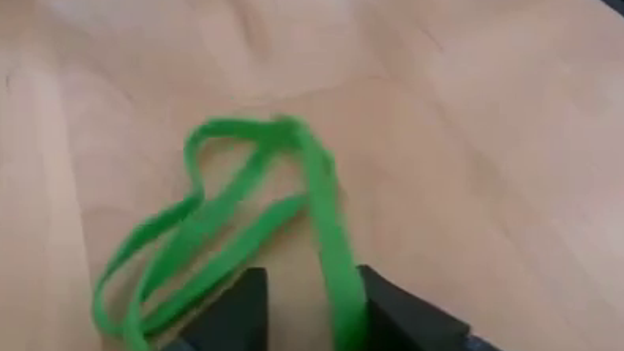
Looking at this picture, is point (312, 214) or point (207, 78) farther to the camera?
point (207, 78)

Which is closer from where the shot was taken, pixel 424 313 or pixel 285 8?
pixel 424 313

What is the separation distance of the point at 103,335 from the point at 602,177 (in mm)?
113

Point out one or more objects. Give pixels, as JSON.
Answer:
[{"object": "tangled green rubber band", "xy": [226, 245]}]

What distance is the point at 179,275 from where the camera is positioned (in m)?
0.099

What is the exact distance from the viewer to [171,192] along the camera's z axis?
112 mm

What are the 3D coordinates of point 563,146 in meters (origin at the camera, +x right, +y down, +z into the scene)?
(0.059, -0.007, 0.129)

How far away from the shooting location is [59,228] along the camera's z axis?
0.342 feet

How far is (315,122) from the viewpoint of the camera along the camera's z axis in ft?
0.418

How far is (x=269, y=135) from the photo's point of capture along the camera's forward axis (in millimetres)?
124

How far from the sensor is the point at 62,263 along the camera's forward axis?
3.90 inches

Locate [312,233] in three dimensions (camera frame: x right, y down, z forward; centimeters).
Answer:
(0.0, 1.2, 10.9)

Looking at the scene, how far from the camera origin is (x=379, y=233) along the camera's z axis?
0.359 ft

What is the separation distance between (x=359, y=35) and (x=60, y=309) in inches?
4.17

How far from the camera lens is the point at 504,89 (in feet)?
0.458

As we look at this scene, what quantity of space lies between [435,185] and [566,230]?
0.028 m

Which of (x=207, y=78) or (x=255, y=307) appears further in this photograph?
(x=207, y=78)
